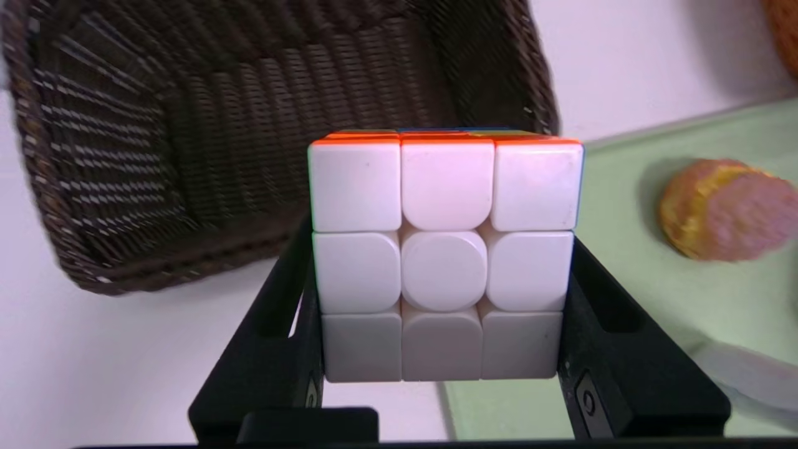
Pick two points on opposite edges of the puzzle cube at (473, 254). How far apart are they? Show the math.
Actual size: about 6.1 cm
Opposite edges: (314, 256), (571, 253)
Size in pixels = sqrt((571 - 314)^2 + (256 - 253)^2) = 257 px
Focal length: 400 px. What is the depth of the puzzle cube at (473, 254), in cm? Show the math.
Distance from the camera = focal length * actual size / size in pixels = 400 * 6.1 / 257 = 9.5 cm
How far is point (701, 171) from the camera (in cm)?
28.1
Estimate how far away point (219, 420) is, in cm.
6.7
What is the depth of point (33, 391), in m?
0.322
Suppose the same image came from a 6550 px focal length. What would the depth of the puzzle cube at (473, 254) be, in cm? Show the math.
Distance from the camera = focal length * actual size / size in pixels = 6550 * 6.1 / 257 = 155.5 cm
